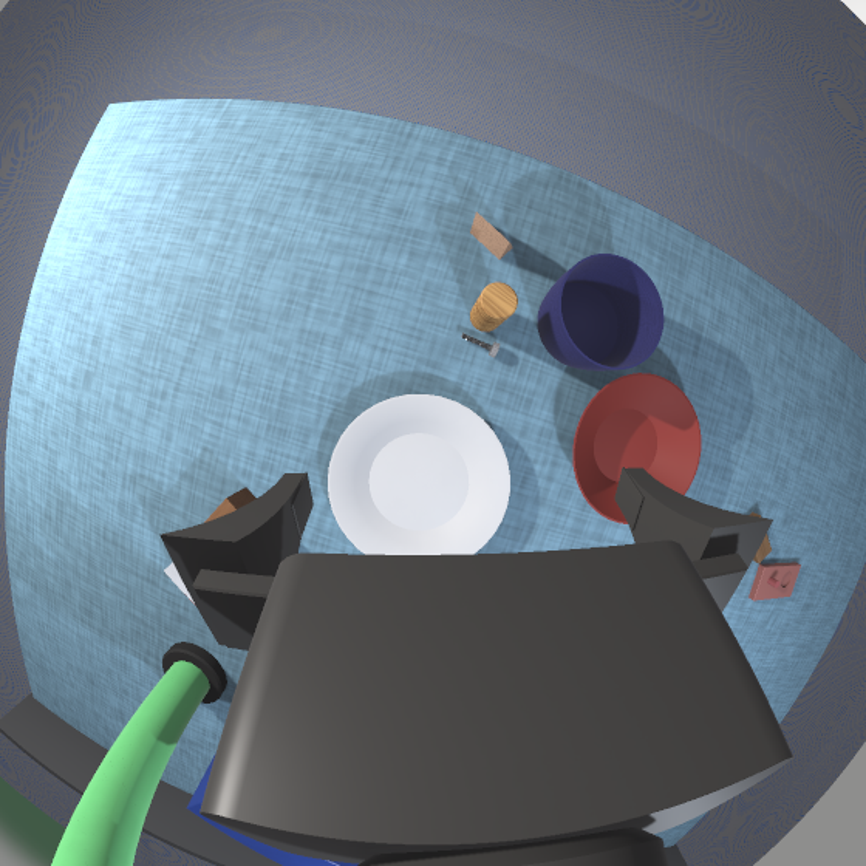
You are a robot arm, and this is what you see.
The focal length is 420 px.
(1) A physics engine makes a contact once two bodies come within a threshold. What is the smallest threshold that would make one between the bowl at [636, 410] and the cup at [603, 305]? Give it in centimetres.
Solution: 1.2 centimeters
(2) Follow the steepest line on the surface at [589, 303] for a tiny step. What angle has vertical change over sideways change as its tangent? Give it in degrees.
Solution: 0 degrees
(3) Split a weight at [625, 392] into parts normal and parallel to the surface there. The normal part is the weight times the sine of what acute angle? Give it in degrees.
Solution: 45 degrees
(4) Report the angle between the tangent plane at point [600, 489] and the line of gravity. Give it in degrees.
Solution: 45 degrees
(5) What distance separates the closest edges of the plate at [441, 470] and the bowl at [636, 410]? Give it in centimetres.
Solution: 6.0 centimeters
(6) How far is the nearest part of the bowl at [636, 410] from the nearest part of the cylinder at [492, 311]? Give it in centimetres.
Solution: 10.7 centimeters
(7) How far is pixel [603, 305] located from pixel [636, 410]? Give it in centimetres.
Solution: 11.3 centimeters
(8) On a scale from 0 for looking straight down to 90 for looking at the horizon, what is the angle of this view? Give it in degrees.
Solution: 6 degrees
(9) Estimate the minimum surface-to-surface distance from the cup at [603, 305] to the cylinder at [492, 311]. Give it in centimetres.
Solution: 3.2 centimeters
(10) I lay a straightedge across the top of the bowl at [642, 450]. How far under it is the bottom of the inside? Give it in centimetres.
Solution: 3.4 centimeters
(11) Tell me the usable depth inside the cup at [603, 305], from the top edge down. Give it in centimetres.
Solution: 8.0 centimeters
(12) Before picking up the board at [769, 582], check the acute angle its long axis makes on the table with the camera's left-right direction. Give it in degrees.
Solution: 8 degrees
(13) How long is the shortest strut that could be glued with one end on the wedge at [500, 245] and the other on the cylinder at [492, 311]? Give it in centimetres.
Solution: 4.5 centimeters
